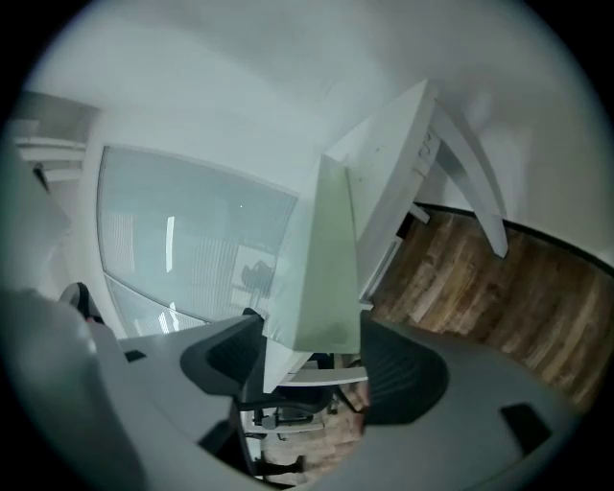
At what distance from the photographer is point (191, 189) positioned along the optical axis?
63.2 centimetres

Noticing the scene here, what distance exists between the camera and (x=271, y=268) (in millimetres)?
872

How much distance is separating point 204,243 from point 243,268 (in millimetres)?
277

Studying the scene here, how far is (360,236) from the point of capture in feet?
0.56

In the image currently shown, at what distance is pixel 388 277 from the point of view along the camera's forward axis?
1026 millimetres

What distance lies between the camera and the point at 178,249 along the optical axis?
0.71 metres

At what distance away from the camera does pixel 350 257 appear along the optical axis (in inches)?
6.24

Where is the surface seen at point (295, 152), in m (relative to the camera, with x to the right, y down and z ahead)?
(-0.074, -0.480, 0.668)

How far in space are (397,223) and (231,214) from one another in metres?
0.78

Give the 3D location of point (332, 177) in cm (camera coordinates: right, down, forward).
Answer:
(3.9, -11.6, 23.1)

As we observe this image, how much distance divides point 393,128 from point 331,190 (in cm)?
13.1

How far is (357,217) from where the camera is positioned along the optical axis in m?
0.18

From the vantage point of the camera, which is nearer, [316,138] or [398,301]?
[316,138]

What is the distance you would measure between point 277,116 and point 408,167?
1.987 feet

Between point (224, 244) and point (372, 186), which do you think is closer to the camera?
point (372, 186)

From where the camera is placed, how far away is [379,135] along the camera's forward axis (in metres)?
0.19

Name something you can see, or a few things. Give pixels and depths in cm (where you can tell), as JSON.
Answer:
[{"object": "slanted table leg", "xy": [475, 182]}, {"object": "folder", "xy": [324, 240], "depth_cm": 16.0}]

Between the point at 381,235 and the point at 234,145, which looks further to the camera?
the point at 234,145
